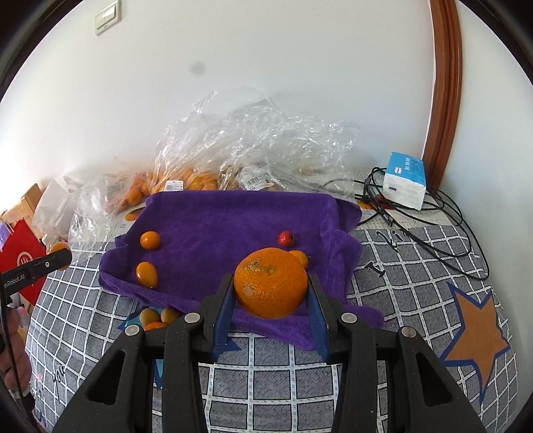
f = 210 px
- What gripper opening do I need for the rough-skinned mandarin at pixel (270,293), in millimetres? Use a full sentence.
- The rough-skinned mandarin at pixel (270,293) is roughly 39 millimetres across.
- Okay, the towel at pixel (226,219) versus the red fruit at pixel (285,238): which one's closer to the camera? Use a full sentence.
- The towel at pixel (226,219) and the red fruit at pixel (285,238) differ in depth, and the closer of them is the red fruit.
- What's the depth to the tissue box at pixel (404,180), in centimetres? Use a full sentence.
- The tissue box at pixel (404,180) lies at roughly 31.2 centimetres from the camera.
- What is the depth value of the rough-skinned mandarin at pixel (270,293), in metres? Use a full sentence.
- The range from the camera to the rough-skinned mandarin at pixel (270,293) is 0.096 metres.
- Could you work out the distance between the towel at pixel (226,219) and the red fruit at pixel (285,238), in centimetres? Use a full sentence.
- distance from the towel at pixel (226,219) to the red fruit at pixel (285,238) is roughly 11.6 centimetres
